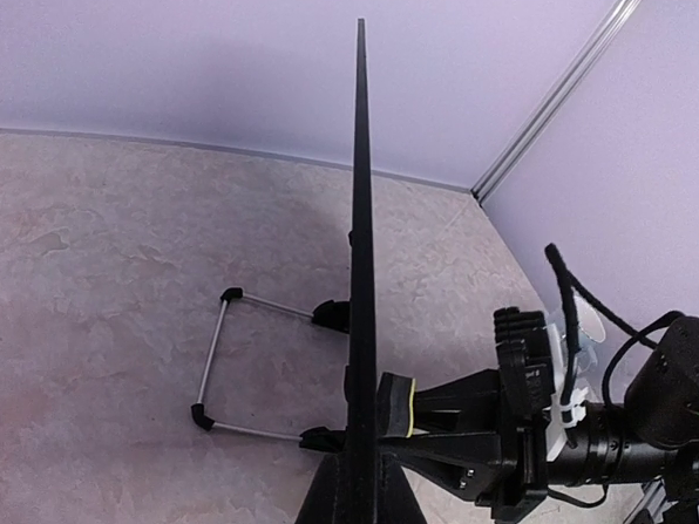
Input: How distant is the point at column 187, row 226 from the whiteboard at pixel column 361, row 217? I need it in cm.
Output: 38.8cm.
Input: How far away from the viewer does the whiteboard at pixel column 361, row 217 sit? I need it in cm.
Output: 12.2cm.
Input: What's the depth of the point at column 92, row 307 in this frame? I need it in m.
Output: 0.337m.
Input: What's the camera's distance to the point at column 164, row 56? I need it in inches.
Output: 18.4in.
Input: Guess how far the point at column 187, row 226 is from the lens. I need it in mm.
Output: 458mm.
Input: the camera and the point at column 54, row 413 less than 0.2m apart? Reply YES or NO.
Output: NO.
